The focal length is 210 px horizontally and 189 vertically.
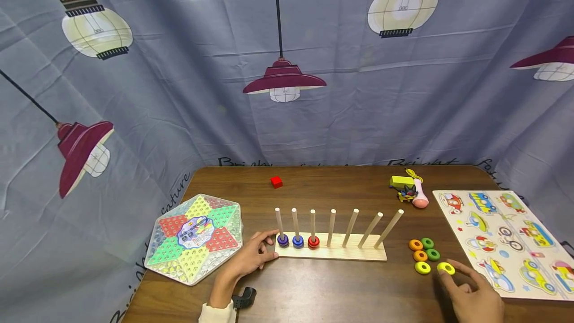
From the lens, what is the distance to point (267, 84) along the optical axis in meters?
0.513

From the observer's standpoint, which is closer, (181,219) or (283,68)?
(283,68)

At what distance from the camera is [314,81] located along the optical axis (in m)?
0.517

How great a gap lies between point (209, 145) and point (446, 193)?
30.52 inches

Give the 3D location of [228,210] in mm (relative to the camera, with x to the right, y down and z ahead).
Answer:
(-165, 166, 651)

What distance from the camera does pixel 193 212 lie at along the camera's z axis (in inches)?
25.86

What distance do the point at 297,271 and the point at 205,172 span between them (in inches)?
18.91

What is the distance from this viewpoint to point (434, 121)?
1.989 feet

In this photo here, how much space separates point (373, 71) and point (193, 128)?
1.754 feet

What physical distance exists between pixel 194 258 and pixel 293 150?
0.448 meters

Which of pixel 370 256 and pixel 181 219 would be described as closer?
pixel 370 256

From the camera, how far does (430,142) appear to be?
0.673 m

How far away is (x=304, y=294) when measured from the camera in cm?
48.5

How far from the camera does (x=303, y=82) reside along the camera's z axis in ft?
1.691

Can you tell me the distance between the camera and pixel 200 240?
1.914ft

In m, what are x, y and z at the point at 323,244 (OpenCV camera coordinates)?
(0.108, 0.241, 0.554)

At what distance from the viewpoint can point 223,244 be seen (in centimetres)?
57.9

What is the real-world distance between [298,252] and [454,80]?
0.608 metres

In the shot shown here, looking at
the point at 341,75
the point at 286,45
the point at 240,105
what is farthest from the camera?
the point at 240,105

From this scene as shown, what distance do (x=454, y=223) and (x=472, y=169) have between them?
287 mm

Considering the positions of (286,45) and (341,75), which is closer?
(286,45)

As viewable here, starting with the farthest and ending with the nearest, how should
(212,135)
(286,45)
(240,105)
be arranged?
(212,135), (240,105), (286,45)

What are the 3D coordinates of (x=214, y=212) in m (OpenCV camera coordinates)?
(-0.210, 0.173, 0.650)
